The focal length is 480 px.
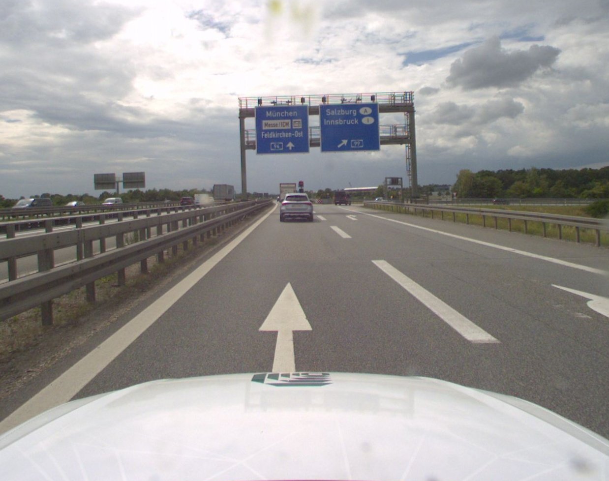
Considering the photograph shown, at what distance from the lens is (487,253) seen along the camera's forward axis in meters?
12.0

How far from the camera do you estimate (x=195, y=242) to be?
1511 cm

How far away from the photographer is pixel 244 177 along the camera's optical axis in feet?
138

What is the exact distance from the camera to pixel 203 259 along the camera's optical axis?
11.3 meters

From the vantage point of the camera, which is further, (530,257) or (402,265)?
(530,257)

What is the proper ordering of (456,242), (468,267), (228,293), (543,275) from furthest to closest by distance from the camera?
(456,242), (468,267), (543,275), (228,293)

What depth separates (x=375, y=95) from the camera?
4285 centimetres

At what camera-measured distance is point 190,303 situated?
667cm

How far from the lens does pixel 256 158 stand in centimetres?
4163

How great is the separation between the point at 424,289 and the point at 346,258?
12.7 feet

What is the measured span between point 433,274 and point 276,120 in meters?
34.6

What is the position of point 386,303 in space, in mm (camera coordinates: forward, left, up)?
(6644, -1099, -825)

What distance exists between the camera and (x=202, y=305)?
6670 millimetres

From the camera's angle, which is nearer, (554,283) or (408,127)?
(554,283)

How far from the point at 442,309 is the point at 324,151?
36.6 meters

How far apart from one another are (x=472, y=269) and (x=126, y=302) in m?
6.45

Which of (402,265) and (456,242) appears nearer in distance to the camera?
(402,265)

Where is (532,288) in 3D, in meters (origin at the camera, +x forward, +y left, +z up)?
(7.59, -3.49, -0.70)

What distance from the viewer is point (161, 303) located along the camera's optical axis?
698 centimetres

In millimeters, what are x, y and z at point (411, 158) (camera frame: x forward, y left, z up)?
(42676, -9580, 7305)

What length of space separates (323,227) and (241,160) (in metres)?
22.0

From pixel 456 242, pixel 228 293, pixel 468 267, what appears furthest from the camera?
pixel 456 242

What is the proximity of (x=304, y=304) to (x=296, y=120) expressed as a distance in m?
36.7
